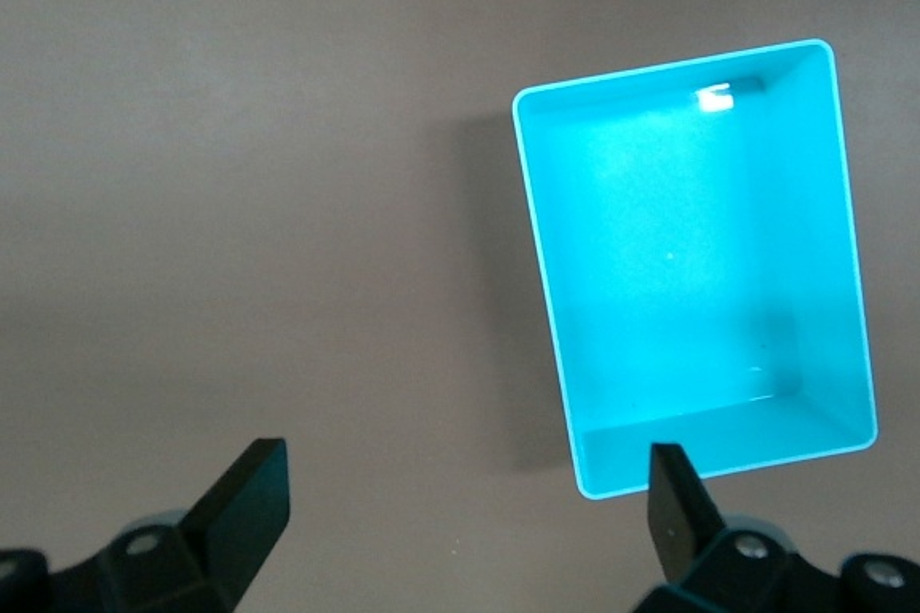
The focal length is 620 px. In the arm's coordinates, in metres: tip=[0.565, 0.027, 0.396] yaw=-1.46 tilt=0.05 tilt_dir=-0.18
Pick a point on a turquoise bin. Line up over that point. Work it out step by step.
Turquoise bin: at (687, 246)
Going straight down, the gripper lands at: (492, 269)
Offset right in the picture ~ 0.178 m
Offset up in the picture ~ 0.017 m
Picture right, in the arm's axes = (cos(yaw), sin(yaw)) = (cos(-1.46), sin(-1.46)) = (0.111, -0.994)
Picture up, in the arm's axes = (-sin(yaw), cos(yaw)) = (0.994, 0.111)
Move = offset right * picture right + offset up * picture up = 0.178 * (0.111, -0.994) + 0.017 * (0.994, 0.111) = (0.037, -0.175) m
Goal = tip + move = (0.565, 0.027) + (0.037, -0.175) = (0.602, -0.148) m
Distance to move = sqrt(0.037**2 + (-0.175)**2) = 0.179 m
Lined up before moving (within 0.02 m)? 0.179 >= 0.02, so no
